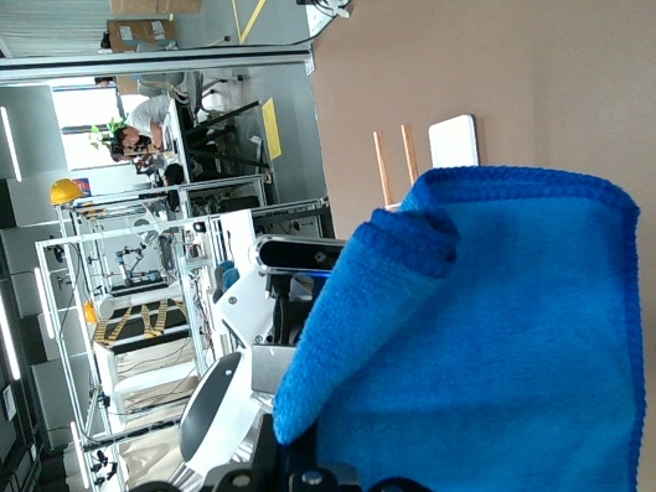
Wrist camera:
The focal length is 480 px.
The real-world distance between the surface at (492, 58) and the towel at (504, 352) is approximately 654 mm.
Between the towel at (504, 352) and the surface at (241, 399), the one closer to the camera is the towel at (504, 352).
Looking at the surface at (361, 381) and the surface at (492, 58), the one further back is the surface at (492, 58).
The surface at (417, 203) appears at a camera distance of 140 mm.
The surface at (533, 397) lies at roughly 145 mm from the camera.
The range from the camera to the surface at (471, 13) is 720 mm.
